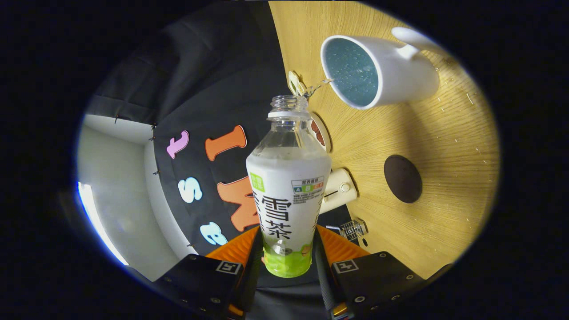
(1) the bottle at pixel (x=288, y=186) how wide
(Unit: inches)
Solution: 2.0 inches
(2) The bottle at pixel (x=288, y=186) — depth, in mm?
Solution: 82 millimetres
